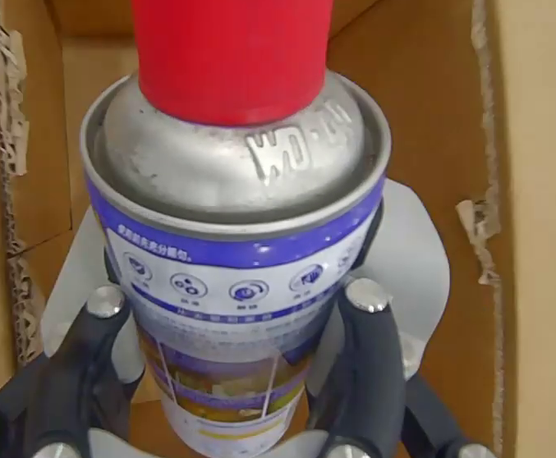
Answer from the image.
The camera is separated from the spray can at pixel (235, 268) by 70 millimetres.
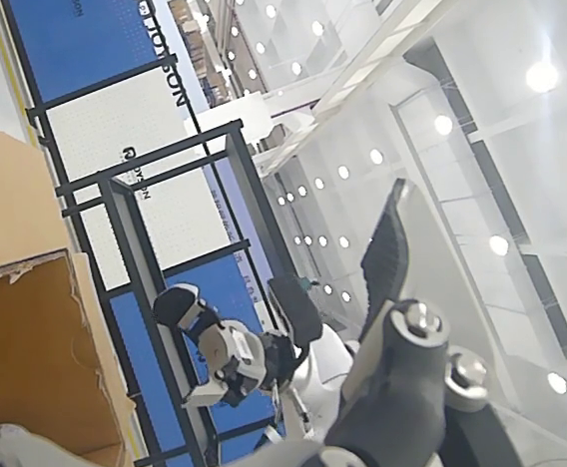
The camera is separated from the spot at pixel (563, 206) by 5297 millimetres.
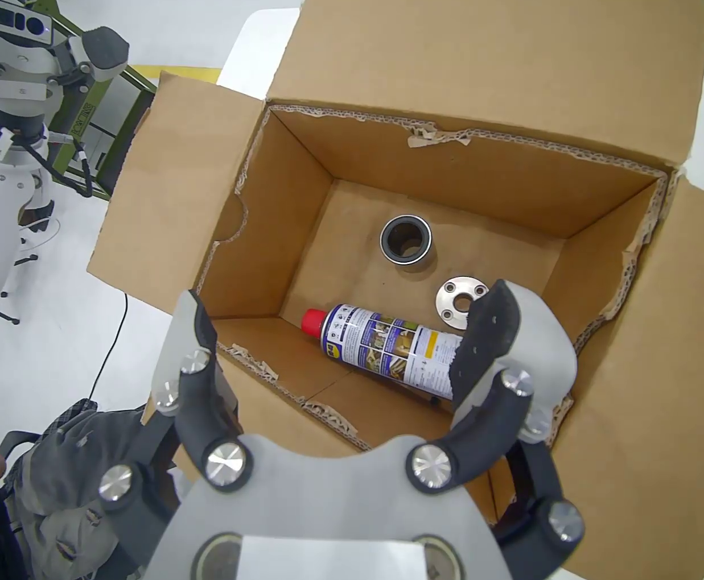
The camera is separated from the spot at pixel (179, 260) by 257 millimetres.
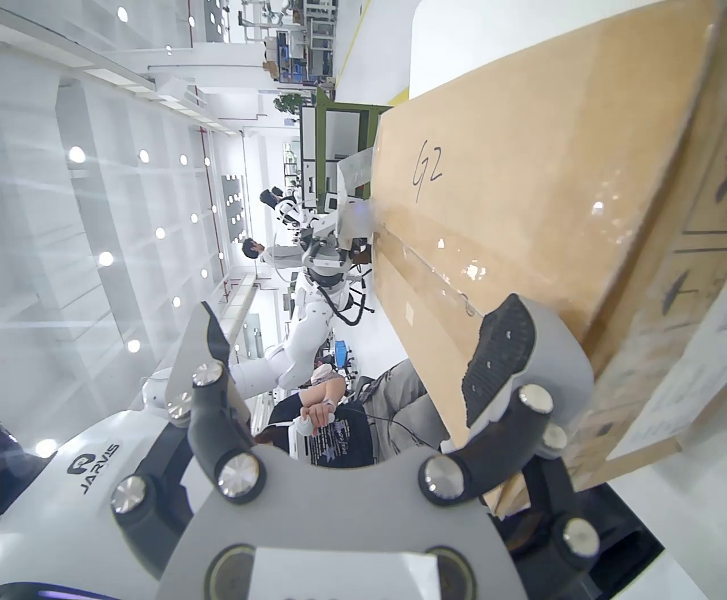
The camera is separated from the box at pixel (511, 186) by 117 millimetres.
